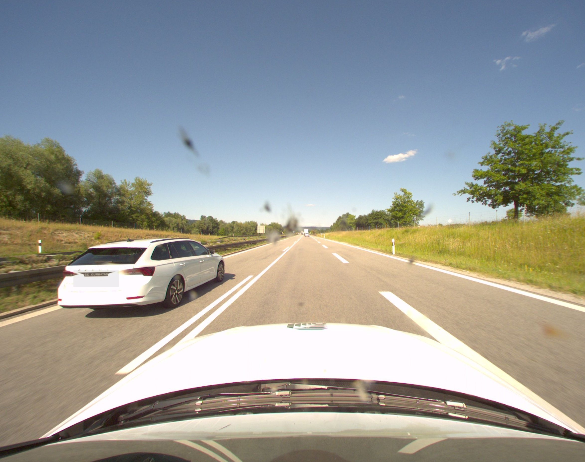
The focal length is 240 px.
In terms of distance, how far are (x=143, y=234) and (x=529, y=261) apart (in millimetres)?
45726

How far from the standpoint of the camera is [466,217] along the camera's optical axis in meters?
20.6

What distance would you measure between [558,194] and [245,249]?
968 inches

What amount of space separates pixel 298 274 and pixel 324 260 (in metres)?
4.38

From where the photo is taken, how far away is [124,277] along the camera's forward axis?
3.84m

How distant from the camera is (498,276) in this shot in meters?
7.75

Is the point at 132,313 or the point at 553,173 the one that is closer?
the point at 132,313

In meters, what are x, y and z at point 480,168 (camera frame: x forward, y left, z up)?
(21.11, -17.06, 5.58)

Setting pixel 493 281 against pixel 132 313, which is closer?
pixel 132 313

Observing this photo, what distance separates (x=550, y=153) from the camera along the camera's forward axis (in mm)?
17108

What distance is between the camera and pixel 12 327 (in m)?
2.45

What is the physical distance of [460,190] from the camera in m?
21.7

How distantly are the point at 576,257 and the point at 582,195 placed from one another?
11.9 meters

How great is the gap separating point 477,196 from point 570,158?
5.64 metres

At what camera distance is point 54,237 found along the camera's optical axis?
26.5 meters

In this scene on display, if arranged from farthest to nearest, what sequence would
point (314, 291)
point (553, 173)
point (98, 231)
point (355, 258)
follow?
point (98, 231) → point (553, 173) → point (355, 258) → point (314, 291)

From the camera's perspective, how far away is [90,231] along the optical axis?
1285 inches

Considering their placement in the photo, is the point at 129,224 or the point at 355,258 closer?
the point at 355,258

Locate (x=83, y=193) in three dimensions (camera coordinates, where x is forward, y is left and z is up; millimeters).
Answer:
(42704, 35280, 6298)

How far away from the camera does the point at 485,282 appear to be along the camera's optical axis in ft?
22.9

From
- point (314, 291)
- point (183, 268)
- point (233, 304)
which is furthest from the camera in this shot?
point (314, 291)

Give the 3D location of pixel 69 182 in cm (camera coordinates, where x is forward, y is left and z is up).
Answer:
(4314, 3792, 815)

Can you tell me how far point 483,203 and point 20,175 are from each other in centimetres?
5642
